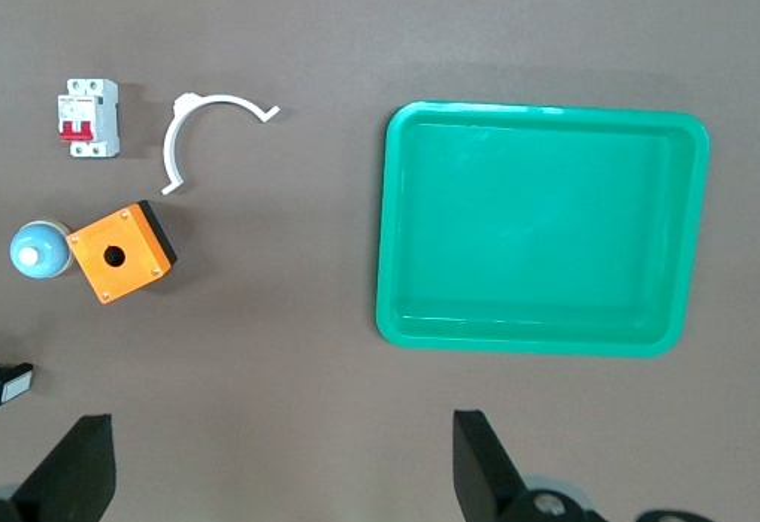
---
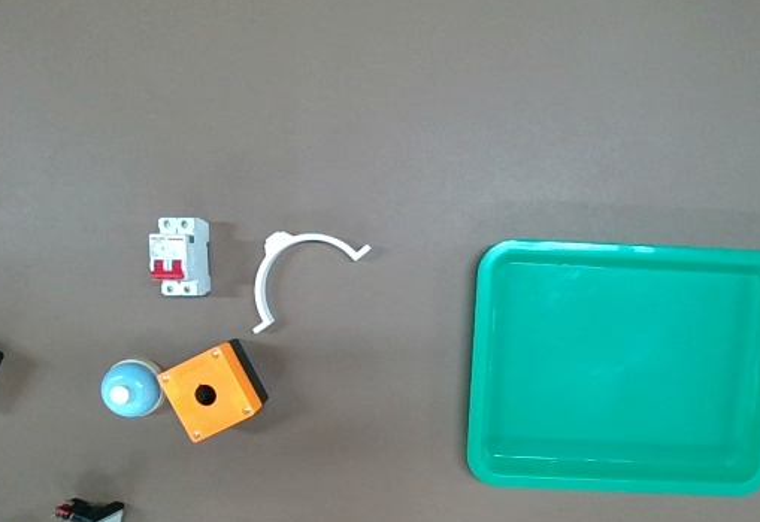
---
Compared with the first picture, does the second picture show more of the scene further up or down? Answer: up
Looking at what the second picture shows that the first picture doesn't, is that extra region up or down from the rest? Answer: up
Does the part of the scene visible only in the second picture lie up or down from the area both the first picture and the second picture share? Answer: up
